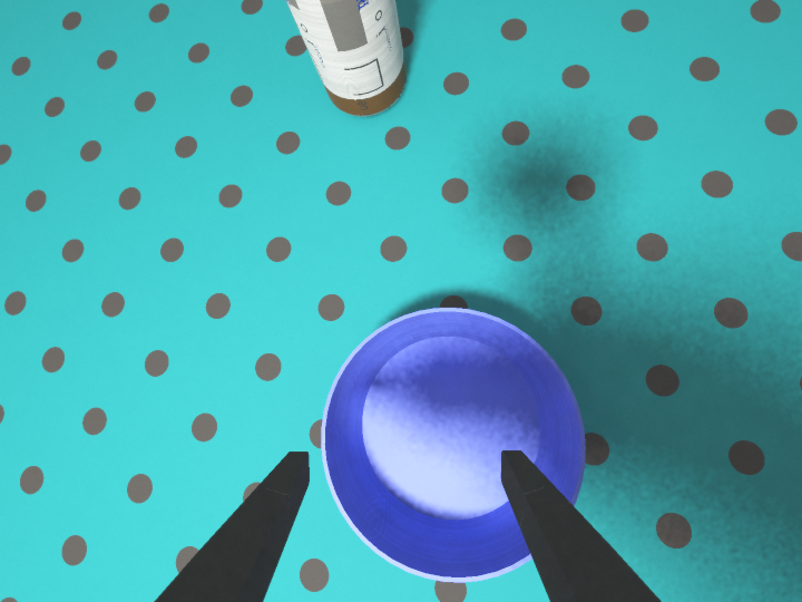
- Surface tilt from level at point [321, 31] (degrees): 90
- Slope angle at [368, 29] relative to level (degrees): 90
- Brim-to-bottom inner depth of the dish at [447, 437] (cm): 4.3
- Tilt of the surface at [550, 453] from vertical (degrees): 14
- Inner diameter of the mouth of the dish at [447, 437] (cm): 11.1
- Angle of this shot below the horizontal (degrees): 78
